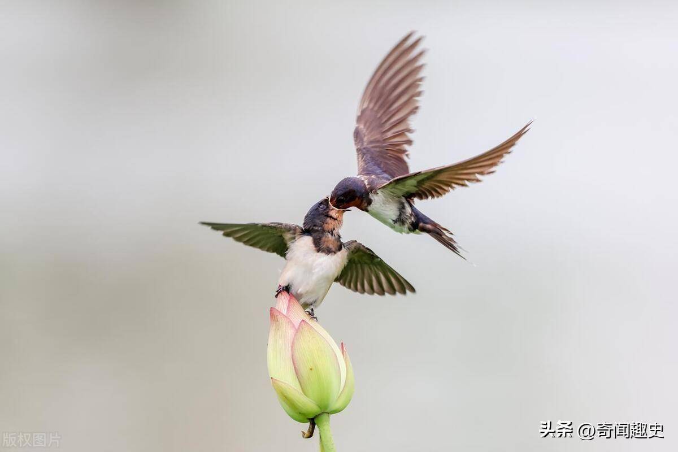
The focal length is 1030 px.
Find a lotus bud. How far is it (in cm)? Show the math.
Location: (305, 364)
Edges: (278, 295), (322, 434)
Span in the image = sqrt((322 - 278)**2 + (434 - 295)**2) = 146 px
Physical span ~ 9.8 cm
Distance from the camera = focal length * physical span / span in the image = 1030 * 9.8 / 146 = 69.1 cm
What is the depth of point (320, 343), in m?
0.704
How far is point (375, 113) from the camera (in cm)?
103.9
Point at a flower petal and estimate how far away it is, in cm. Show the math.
Location: (316, 366)
Edges: (301, 320), (329, 407)
Span in the image = sqrt((329 - 301)**2 + (407 - 320)**2) = 91 px
Physical span ~ 6.2 cm
Distance from the camera = focal length * physical span / span in the image = 1030 * 6.2 / 91 = 70.2 cm
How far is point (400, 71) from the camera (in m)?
0.980
